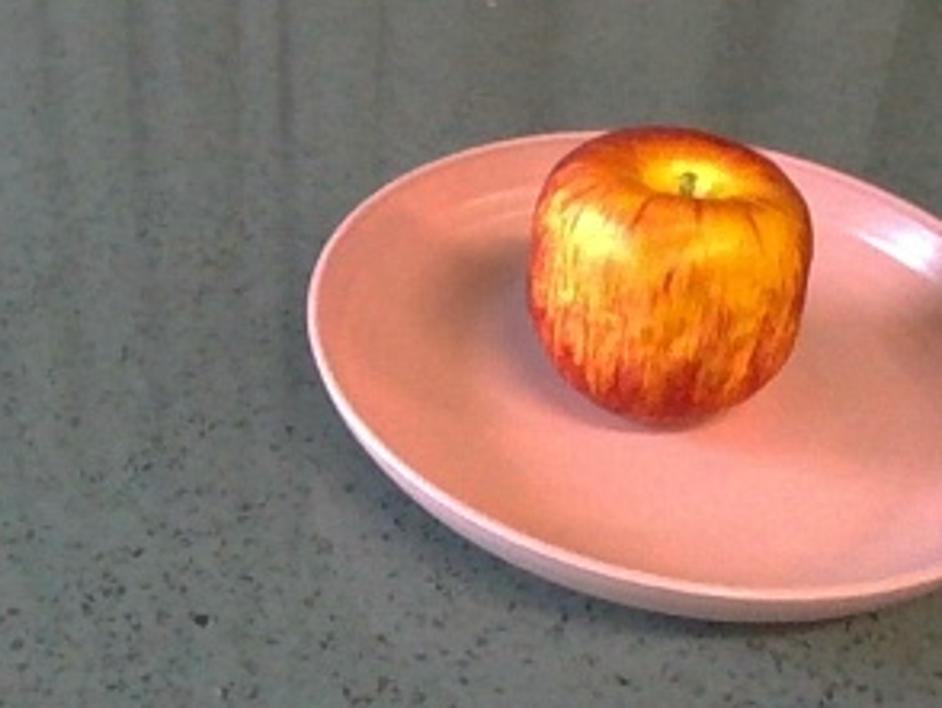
Prompt: Does a 4.2 centimeters opening suffice to grasp the apple across its width?
Response: Nope

Prompt: Using depth, how far is the plate seen at (437, 386) from the apple seen at (671, 273) in cm?
Response: 7.4

